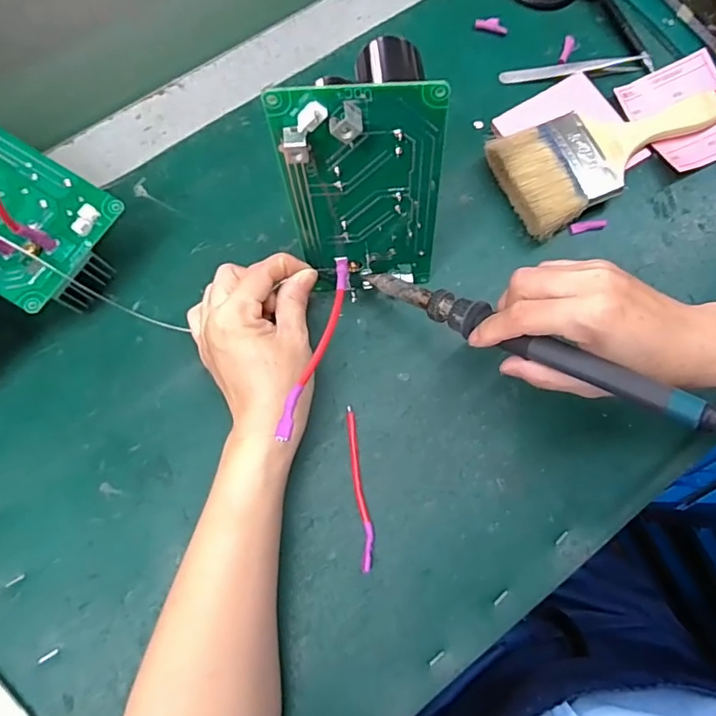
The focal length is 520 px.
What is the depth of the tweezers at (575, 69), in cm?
40.4
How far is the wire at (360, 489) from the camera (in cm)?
32.0
